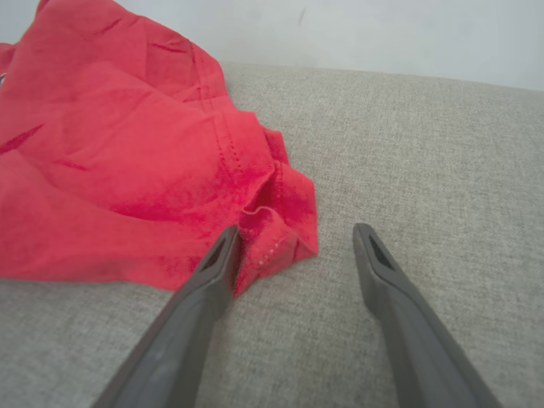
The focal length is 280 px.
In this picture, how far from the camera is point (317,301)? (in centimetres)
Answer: Around 9 cm.
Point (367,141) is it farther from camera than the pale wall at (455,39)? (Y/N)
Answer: N
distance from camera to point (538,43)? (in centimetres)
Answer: That's 26 cm.
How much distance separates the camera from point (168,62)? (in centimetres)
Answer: 18 cm or so.
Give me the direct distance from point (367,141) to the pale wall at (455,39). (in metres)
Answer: I get 0.26 m.
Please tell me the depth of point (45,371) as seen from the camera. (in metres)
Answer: Close to 0.08 m.
